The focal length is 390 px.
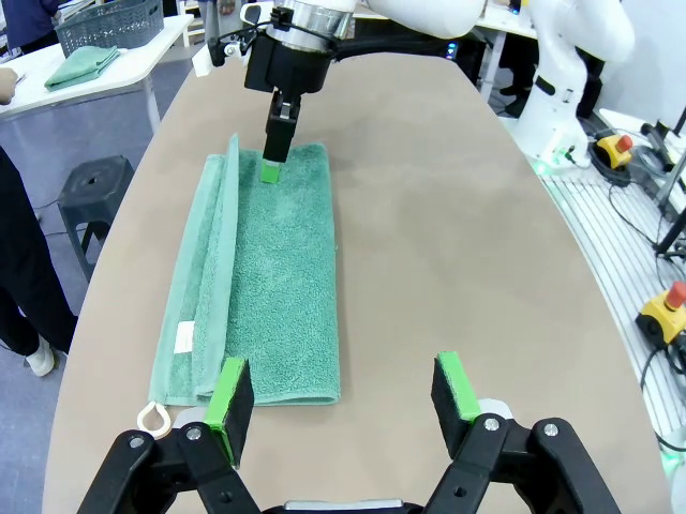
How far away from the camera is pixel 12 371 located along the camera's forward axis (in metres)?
1.135

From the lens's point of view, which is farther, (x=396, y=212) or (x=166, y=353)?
(x=396, y=212)

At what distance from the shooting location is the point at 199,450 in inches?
3.50

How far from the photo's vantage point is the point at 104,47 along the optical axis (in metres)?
0.840

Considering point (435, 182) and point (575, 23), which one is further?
point (575, 23)

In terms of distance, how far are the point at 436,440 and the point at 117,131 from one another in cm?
264.7

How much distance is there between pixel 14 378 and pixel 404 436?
1.618 meters

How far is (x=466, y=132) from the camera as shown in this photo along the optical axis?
1.972ft

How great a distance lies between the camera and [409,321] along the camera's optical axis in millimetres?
369

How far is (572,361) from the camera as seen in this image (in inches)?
13.51

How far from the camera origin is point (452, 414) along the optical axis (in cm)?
11.3

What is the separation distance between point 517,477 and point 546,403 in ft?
0.888

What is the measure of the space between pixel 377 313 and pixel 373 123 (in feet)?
1.156

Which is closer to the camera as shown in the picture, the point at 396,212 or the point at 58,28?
the point at 396,212

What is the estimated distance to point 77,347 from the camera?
1.068ft

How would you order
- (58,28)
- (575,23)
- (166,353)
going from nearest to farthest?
(166,353), (575,23), (58,28)

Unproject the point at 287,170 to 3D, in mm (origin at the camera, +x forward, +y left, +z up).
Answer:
(494, 68, 122)

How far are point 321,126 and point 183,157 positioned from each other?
21.4 cm

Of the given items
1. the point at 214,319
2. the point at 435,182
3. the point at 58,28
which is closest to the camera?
the point at 214,319

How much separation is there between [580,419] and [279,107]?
0.449 metres

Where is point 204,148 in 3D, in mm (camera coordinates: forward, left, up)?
(537, 201, 173)

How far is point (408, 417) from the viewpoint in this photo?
30.9 centimetres

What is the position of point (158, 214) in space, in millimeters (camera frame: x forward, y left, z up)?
(446, 226, 62)
